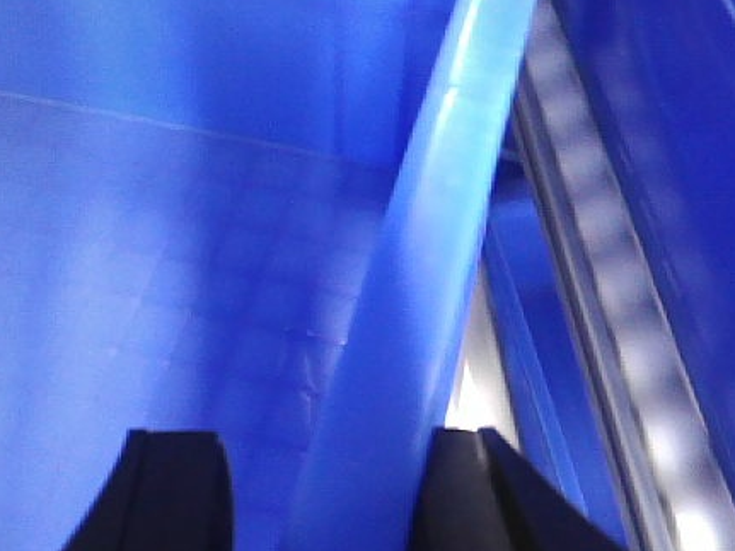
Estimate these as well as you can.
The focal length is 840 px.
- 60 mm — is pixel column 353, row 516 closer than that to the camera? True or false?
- False
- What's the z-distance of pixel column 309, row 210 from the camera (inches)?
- Approximately 14.2 in
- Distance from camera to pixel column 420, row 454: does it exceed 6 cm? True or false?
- True
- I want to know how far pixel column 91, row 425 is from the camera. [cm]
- Approximately 28.0 cm
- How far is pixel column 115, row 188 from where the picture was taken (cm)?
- Approximately 32.2 cm
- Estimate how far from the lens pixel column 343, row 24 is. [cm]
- Approximately 31.0 cm
